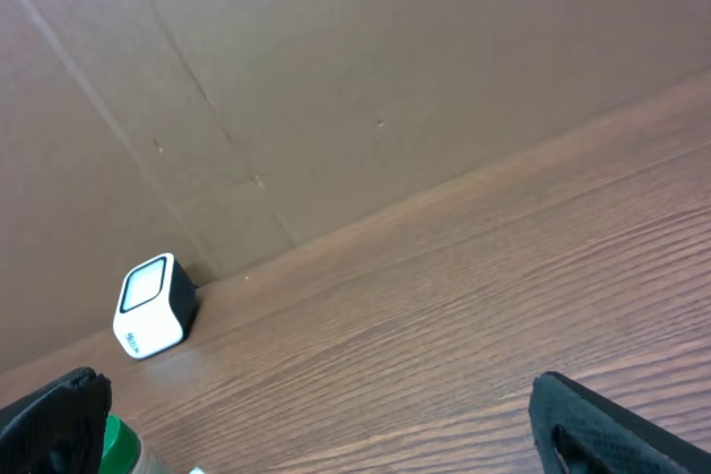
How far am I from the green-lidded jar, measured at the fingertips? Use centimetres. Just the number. 27.7
